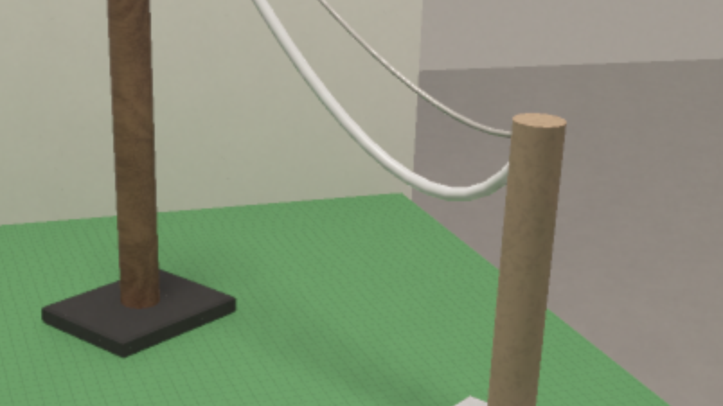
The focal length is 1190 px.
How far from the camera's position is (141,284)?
2.946 ft

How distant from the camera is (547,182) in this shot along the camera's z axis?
0.65 metres

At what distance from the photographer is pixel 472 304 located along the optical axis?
38.29 inches

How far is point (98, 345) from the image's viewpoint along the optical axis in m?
0.87

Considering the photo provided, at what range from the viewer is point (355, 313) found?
0.95 metres

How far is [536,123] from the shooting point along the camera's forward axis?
65.0 cm
